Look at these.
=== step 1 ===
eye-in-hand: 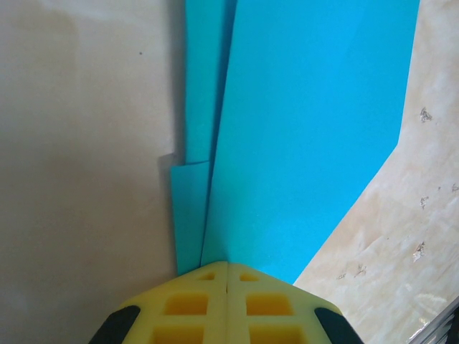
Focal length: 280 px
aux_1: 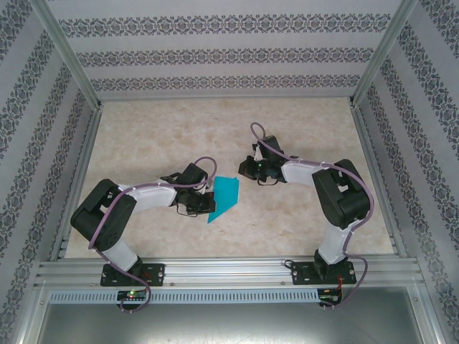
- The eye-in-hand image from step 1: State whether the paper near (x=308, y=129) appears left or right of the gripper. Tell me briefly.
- The paper near (x=308, y=129)? right.
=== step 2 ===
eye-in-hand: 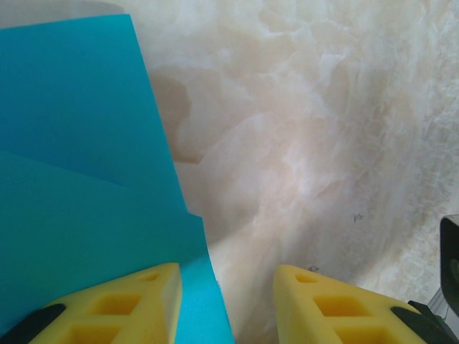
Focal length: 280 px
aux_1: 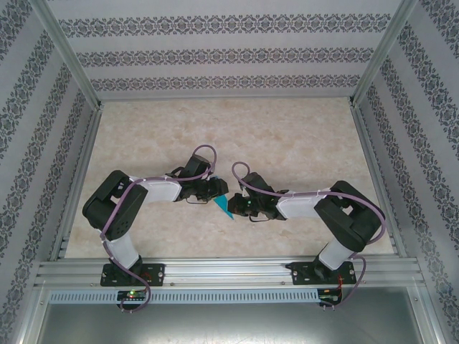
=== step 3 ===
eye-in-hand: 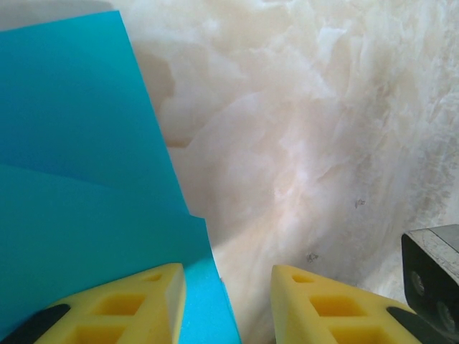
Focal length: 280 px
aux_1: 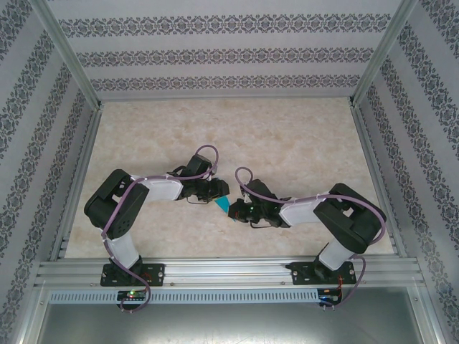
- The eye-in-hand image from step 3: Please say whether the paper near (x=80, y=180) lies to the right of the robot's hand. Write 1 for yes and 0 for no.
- 0
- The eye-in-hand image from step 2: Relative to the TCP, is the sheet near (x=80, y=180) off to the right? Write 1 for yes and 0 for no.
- 0
